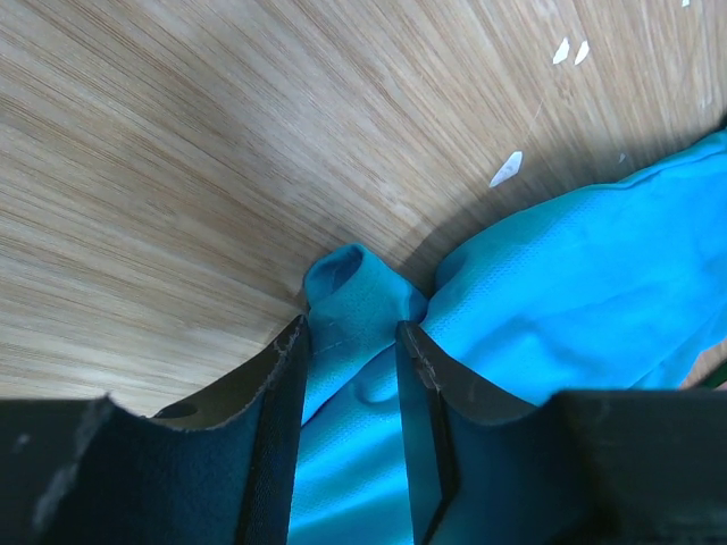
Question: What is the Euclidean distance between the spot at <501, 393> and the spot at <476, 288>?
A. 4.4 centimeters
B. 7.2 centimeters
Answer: B. 7.2 centimeters

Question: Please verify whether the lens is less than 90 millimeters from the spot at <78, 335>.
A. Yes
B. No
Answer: B. No

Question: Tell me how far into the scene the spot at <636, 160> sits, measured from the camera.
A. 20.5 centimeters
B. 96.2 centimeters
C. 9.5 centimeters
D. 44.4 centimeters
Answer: A. 20.5 centimeters

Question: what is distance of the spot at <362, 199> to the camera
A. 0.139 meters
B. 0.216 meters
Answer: A. 0.139 meters

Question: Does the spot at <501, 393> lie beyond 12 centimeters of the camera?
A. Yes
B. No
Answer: B. No

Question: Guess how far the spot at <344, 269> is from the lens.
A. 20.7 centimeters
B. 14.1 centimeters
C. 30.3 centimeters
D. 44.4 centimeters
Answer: B. 14.1 centimeters

